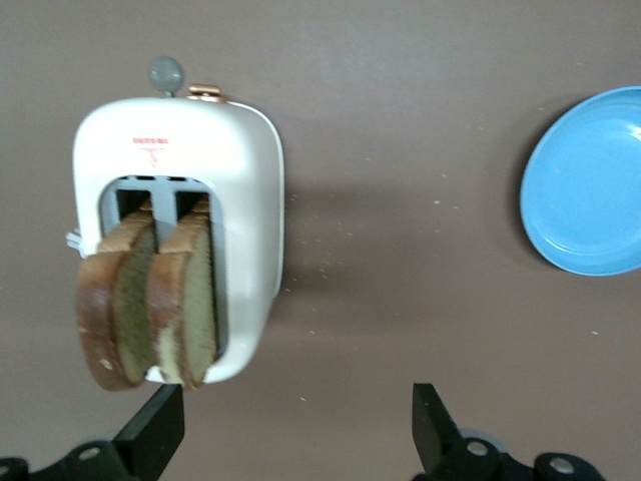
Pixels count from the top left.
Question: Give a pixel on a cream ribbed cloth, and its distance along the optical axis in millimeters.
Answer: There isn't a cream ribbed cloth in this view.

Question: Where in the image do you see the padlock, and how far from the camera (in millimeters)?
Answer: I don't see a padlock.

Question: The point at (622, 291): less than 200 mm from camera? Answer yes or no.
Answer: No.

